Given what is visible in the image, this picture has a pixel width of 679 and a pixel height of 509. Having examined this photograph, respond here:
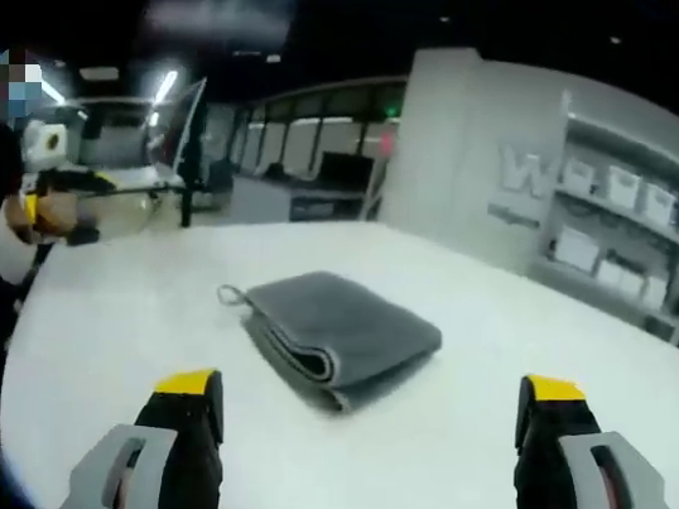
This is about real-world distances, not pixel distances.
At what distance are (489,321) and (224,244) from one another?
57.7cm

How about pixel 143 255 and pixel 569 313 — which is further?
pixel 569 313

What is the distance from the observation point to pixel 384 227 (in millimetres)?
1093

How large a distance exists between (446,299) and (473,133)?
94.18 inches

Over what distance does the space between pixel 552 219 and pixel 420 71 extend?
2.031 m

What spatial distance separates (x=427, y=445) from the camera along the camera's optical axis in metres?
0.180

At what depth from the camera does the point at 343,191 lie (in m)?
2.608

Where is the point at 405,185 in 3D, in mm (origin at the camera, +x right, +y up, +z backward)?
(664, 706, -2593)

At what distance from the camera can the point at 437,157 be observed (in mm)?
2367

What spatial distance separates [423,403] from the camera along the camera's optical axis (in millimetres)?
232

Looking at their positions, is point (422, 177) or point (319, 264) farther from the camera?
point (422, 177)

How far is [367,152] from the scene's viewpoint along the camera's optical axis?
11.845 ft

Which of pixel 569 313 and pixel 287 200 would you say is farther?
pixel 287 200

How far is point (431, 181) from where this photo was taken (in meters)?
2.444

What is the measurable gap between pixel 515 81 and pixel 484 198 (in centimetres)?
133.0

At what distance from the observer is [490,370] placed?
289 mm

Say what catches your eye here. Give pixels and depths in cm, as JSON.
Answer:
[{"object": "towel", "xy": [343, 339], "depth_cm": 25.0}]

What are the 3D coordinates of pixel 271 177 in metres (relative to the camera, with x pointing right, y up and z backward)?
(-0.681, 0.763, -2.541)
